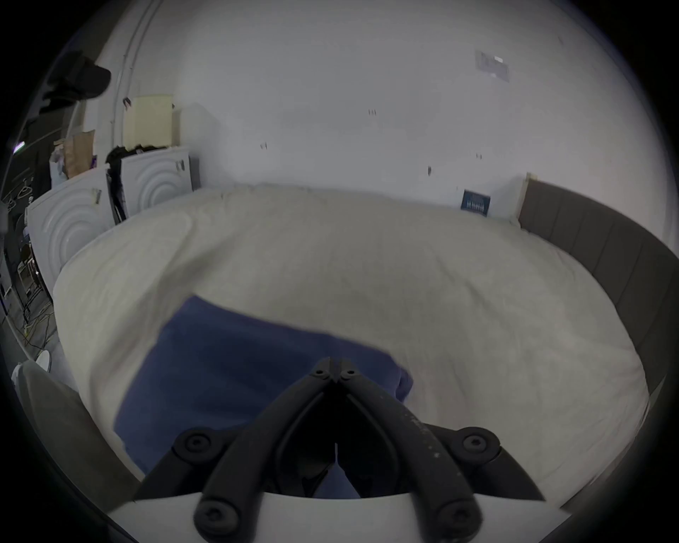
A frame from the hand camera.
Which is farther out, pixel (x=451, y=312) or pixel (x=178, y=209)? pixel (x=178, y=209)
Which is farther out, pixel (x=203, y=194) or pixel (x=379, y=228)? pixel (x=203, y=194)
Which is farther out, pixel (x=463, y=385) or pixel (x=163, y=309)? pixel (x=163, y=309)
